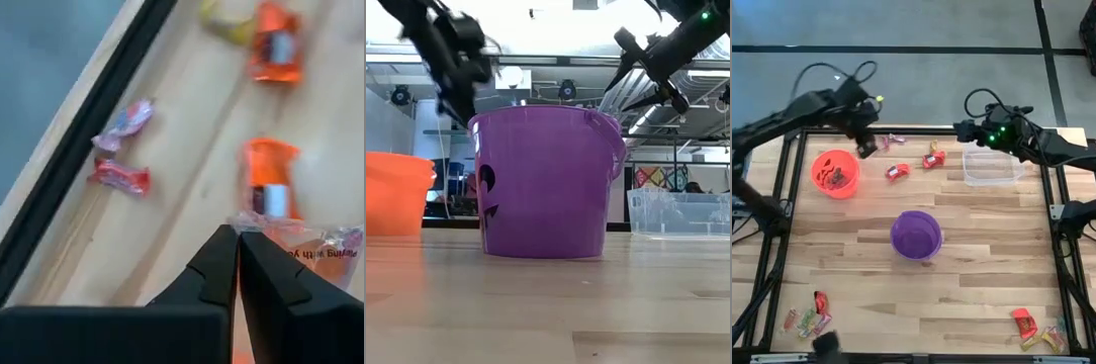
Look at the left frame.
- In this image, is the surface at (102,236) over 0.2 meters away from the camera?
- yes
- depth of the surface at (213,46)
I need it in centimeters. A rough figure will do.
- 31 centimeters
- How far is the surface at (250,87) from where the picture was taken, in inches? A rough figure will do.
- 12 inches
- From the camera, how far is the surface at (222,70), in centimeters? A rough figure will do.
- 31 centimeters
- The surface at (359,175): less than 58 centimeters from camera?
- yes
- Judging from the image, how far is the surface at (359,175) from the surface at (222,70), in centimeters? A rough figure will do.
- 16 centimeters
